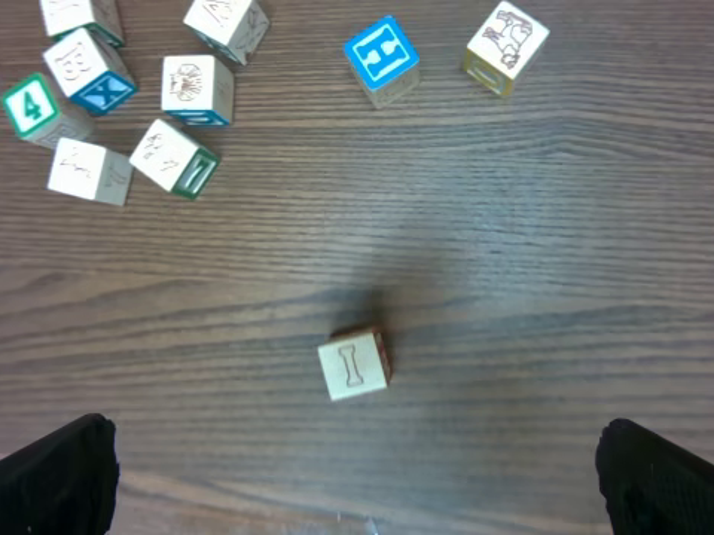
| lateral correction for the cream cube at (92, 170) | Left |
| the white-and-blue cube at (380, 51) forward separation from the gripper tips along the approach axis | 19.5 cm |
| TCP vertical move in camera frame for the smooth butterfly cube at (509, 39) | Up |
| Cam-frame end effector up/down to face the white-and-blue cube at (380, 51) | Up |
| the smooth butterfly cube at (509, 39) horizontal side vs hand | Right |
| the white-and-blue cube at (380, 51) lateral displacement from the gripper axis | 0.5 cm right |
| fingers-to-cream cube at (92, 170) vertical offset, tool frame | 0.9 cm up |
| TCP to the smooth butterfly cube at (509, 39) along tool axis | 19.1 cm |
